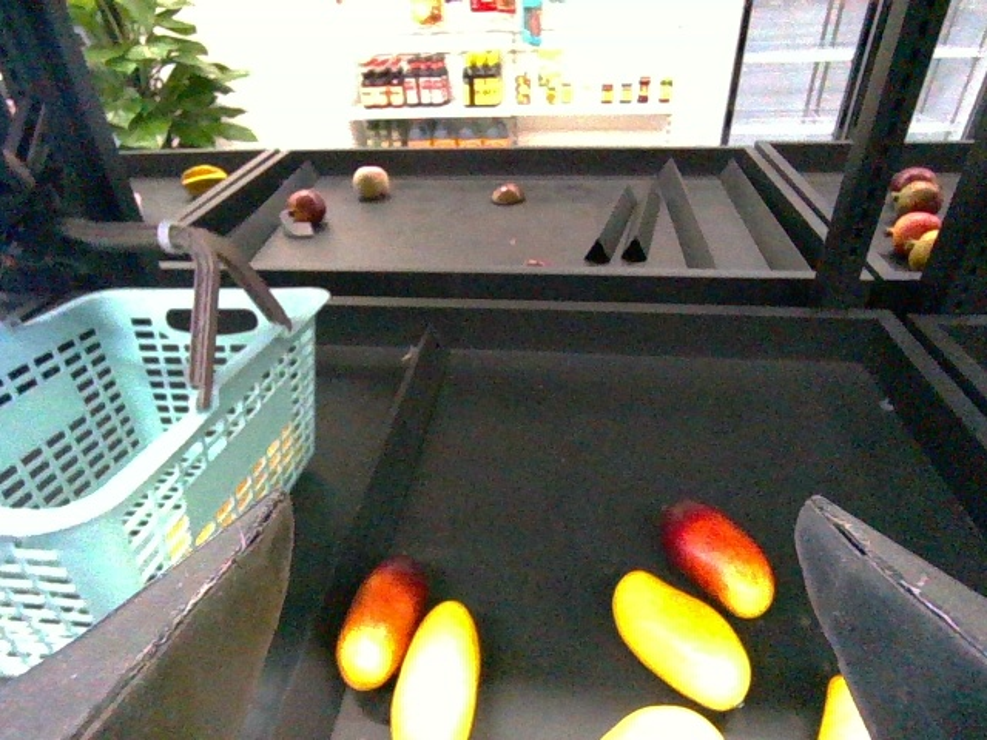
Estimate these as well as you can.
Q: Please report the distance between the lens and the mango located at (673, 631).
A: Approximately 18.3 in.
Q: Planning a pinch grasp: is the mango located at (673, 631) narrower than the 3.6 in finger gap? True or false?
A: True.
